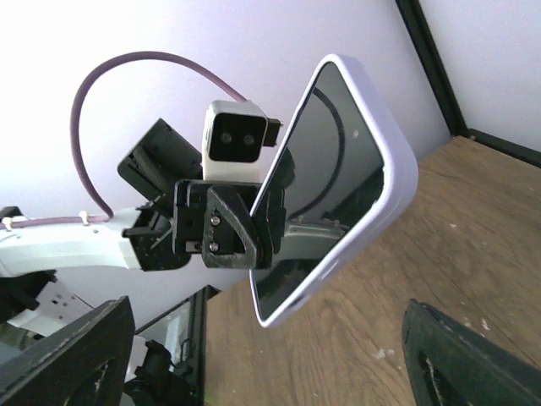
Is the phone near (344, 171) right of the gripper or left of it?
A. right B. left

A

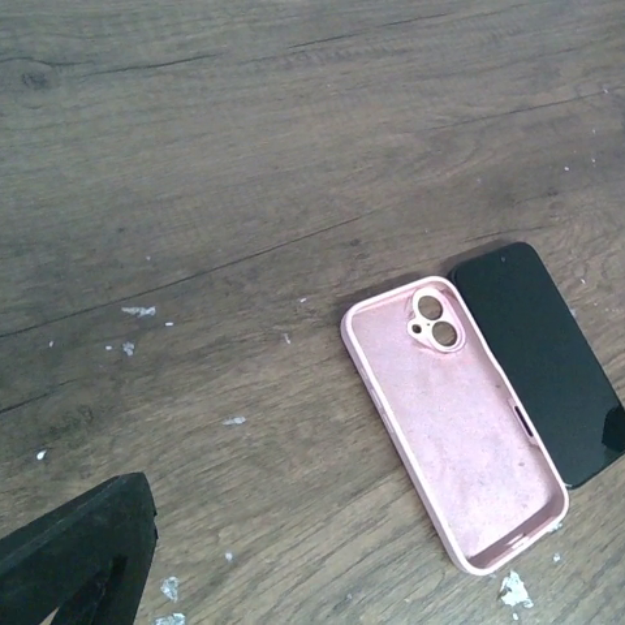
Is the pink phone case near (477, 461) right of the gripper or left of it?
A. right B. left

A

